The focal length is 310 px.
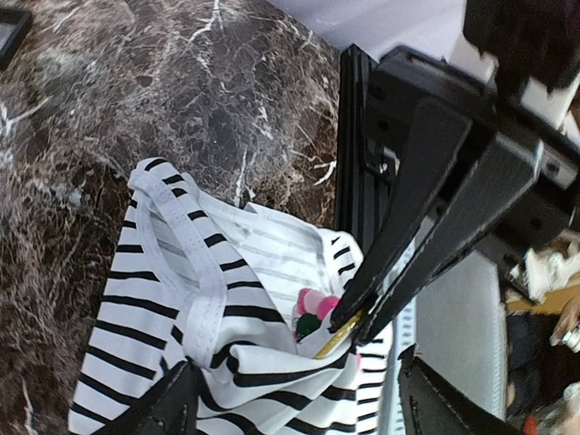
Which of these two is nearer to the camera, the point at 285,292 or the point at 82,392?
the point at 82,392

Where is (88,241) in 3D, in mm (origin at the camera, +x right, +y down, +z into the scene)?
(-142, 19, 191)

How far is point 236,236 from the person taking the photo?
25.9cm

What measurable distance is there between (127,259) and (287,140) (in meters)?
0.21

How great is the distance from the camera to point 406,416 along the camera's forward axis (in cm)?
8.3

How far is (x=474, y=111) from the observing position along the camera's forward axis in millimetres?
88

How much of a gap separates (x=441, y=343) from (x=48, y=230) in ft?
1.61

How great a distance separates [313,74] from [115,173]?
0.32m

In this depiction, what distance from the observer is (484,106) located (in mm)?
89

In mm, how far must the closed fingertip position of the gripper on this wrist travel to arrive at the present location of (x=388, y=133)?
107

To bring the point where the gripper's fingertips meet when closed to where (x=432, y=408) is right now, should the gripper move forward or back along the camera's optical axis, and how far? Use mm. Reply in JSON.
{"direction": "back", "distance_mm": 25}

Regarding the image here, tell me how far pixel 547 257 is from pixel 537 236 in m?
0.98

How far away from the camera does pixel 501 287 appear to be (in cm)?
63.0

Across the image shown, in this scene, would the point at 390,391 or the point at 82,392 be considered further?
the point at 390,391

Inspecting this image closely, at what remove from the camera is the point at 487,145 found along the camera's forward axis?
89 mm

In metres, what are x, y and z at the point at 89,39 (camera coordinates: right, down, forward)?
(-0.196, -0.174, 0.231)

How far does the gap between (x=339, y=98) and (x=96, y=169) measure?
35.0 cm

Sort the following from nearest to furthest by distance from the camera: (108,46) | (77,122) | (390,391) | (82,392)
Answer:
(82,392)
(77,122)
(108,46)
(390,391)

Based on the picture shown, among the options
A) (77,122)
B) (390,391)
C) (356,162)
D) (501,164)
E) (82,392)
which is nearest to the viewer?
(501,164)

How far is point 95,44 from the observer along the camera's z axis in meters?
0.23

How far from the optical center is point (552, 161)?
8.3 centimetres

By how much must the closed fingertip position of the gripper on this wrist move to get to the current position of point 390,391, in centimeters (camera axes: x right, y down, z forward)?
(11.6, 14.8, 21.2)

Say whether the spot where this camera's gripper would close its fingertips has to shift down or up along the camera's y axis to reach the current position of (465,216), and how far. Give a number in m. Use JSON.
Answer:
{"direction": "up", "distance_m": 0.054}

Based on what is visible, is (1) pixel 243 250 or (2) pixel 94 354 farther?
(1) pixel 243 250

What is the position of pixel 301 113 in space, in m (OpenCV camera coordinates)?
(0.018, -0.126, 0.373)

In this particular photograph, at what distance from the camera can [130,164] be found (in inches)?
8.99

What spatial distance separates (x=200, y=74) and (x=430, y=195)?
0.29m
